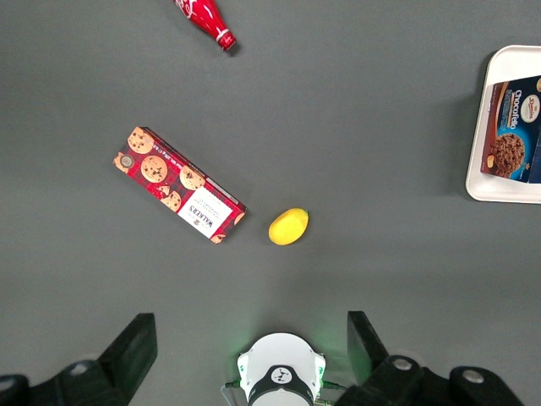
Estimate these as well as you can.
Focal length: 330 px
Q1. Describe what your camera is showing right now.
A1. A grey surface holds a red box with cookies pictured on it, a yellow lemon-like object, part of a red bottle, and a white tray with a dark blue package, with black gripper parts and a white device at the bottom edge.

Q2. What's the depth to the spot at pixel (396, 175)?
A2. 23.8 inches

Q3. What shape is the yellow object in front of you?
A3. It is oval, like a lemon.

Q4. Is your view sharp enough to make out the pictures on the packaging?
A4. Yes, the image is clear enough to see the pictures on the packaging.

